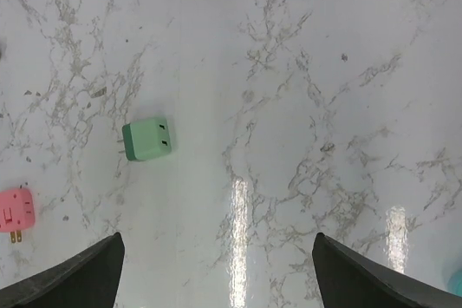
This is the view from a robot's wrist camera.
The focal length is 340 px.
**Question:** need to line the fingers up with the green plug, which way, left or right?
**Answer:** left

**Question:** To get my fingers lined up with the pink adapter, which way and how far do I move sideways in centimeters? A rough figure will do. Number only. Positive means right.
**Answer:** -28

